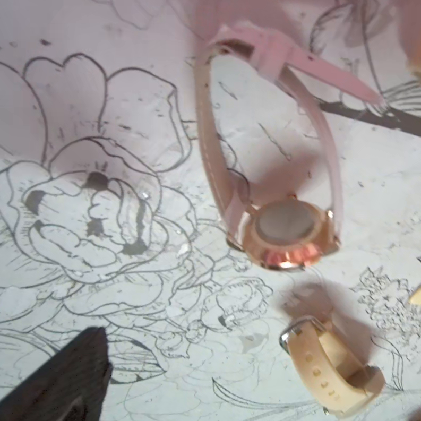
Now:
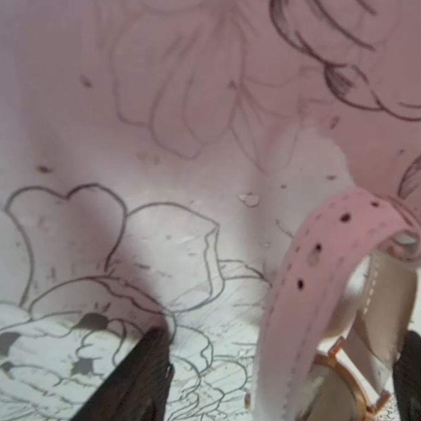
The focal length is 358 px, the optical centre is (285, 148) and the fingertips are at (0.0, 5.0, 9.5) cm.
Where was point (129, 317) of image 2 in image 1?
[123, 177]
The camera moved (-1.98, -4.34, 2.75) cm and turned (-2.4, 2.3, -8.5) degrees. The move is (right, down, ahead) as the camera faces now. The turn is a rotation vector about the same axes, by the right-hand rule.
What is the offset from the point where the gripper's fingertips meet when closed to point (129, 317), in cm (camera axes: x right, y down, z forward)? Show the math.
Same point in image 1: (123, 177)
Lens distortion: small
Corrected for the turn = (123, 177) rotated by (2.4, -2.3, 8.5) degrees = (104, 137)
Shift in y = 137 - 317 = -180 px
Pixels from centre = 137 - 148 = -11 px
Depth = (focal length * move down - pixels from centre * move ahead) / shift = (358 * (-4.34) - (-11) * 2.75) / (-180) = (-1553.72 - (-30.25)) / (-180) = -1523.47 / (-180) = 8.5 cm
Right of the camera: about -3.7 cm
Down from the camera: about 3.7 cm
From the fingertips = (right, down, depth) - fingertips = (-3.7, 3.7, 8.5) - (0.0, 5.0, 9.5) = (-3.7, -1.3, -1.0) cm
If I closed now, would that point be between the fingertips? maybe
